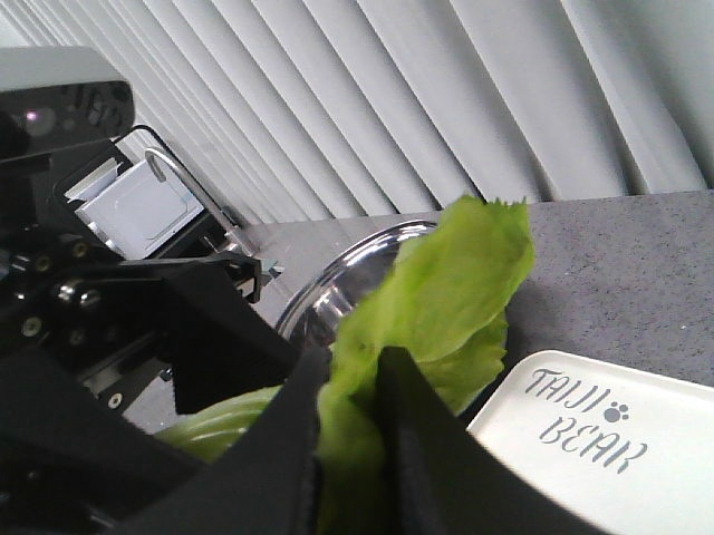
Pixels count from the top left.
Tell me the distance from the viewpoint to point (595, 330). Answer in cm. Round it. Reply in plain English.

Point (595, 330) sits 54 centimetres from the camera.

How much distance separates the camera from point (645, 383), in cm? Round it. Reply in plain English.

The camera sees point (645, 383) at a depth of 45 centimetres.

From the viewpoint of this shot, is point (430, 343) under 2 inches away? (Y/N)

N

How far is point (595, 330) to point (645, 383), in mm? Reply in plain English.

Straight-line distance, point (595, 330) to point (645, 383): 95 millimetres.

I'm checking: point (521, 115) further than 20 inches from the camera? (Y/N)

Y

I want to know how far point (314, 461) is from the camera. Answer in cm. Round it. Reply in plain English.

From the lens, point (314, 461) is about 8 centimetres away.

